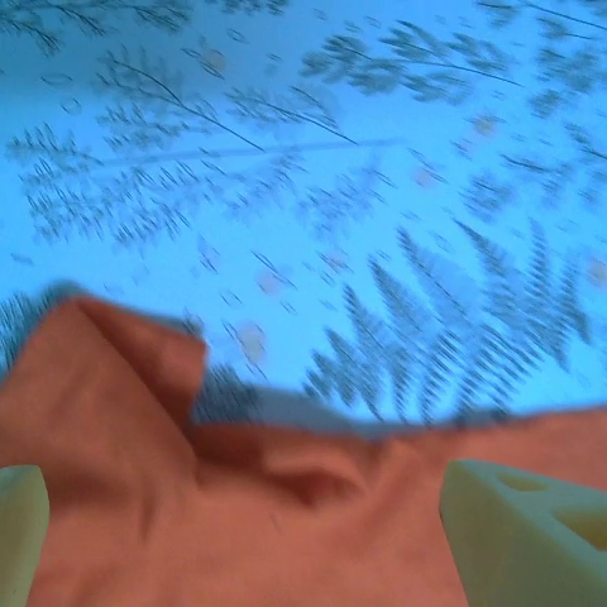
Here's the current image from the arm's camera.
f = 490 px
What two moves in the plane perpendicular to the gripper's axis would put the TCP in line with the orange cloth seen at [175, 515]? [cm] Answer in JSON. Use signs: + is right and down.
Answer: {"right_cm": -2.3, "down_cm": 7.4}
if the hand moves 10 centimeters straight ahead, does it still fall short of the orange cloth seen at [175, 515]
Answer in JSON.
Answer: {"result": false}
